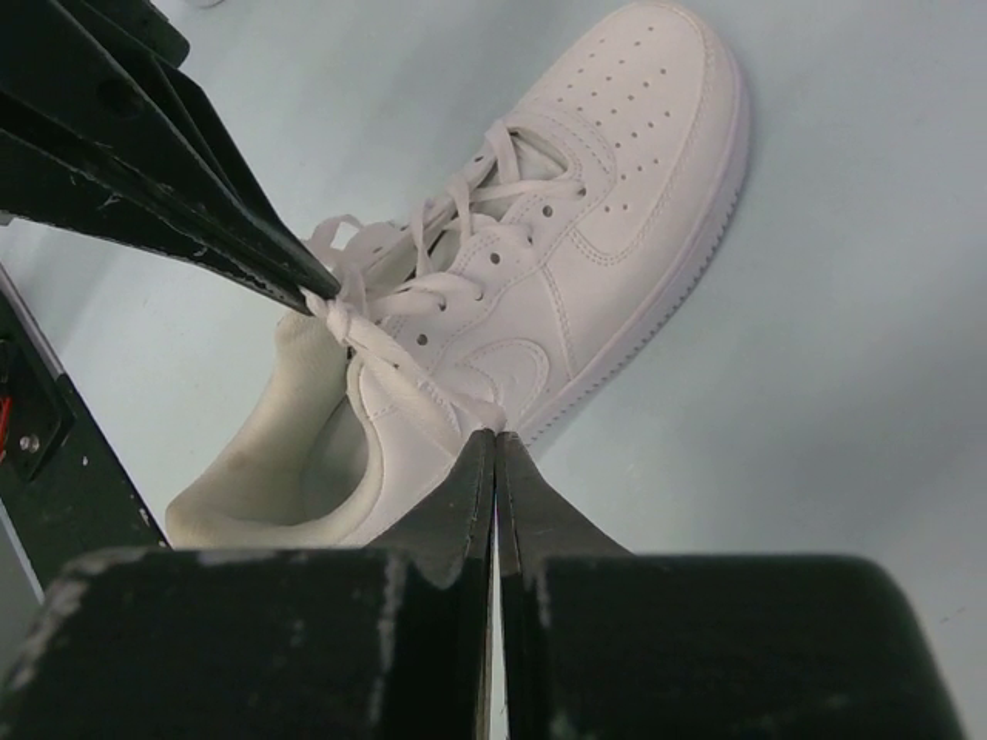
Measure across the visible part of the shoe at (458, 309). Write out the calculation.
True size: about 27.1 cm
Endpoints: (167, 523), (746, 99)
Apparent size = sqrt((746 - 167)^2 + (523 - 99)^2) = 718 px
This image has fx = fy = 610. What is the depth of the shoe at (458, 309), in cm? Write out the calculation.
Depth = focal length * true size / apparent size = 610 * 27.1 / 718 = 23.0 cm
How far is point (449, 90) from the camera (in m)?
0.324
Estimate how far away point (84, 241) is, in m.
0.468
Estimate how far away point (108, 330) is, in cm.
44.4
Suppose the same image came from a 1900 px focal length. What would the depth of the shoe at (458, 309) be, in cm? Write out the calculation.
Depth = focal length * true size / apparent size = 1900 * 27.1 / 718 = 71.7 cm
